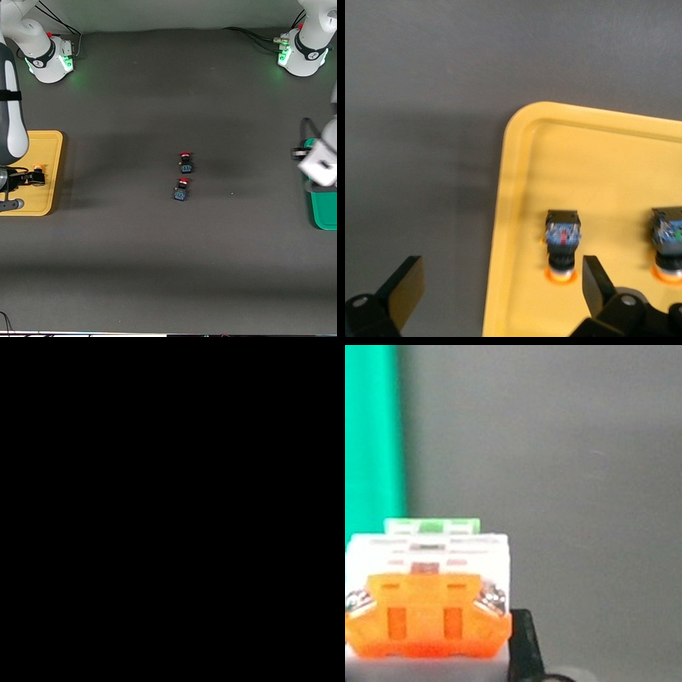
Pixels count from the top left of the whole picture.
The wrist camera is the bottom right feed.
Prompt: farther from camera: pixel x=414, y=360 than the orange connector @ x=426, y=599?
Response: Yes

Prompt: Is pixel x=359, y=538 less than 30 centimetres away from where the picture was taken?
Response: Yes

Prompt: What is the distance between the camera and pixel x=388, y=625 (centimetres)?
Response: About 12.8 centimetres.

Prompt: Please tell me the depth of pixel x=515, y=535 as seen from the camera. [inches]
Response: It's 19.9 inches away.

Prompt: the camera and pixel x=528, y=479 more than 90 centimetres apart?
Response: No

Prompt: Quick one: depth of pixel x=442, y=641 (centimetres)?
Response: Looks like 13.0 centimetres.

